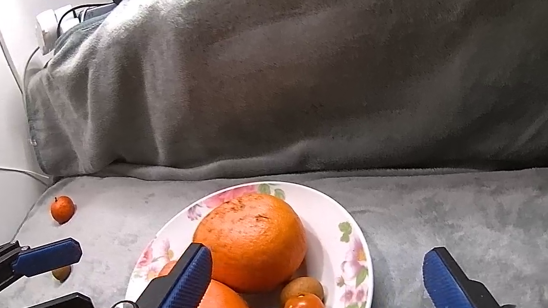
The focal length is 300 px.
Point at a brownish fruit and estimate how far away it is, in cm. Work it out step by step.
Location: (302, 289)
Opposite edges: (281, 290), (323, 288)
Apparent size = √((323 − 281)² + (290 − 288)²) = 42 px
Physical size ≈ 2.5 cm
Depth = focal length × physical size ÷ apparent size = 300 × 2.5 ÷ 42 = 17.9 cm
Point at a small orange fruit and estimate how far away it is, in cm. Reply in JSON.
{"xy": [62, 209], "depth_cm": 31.3}
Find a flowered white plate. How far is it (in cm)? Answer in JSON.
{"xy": [352, 244], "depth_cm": 18.3}
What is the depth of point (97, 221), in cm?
30.2
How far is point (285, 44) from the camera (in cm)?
21.2
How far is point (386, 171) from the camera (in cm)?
26.7
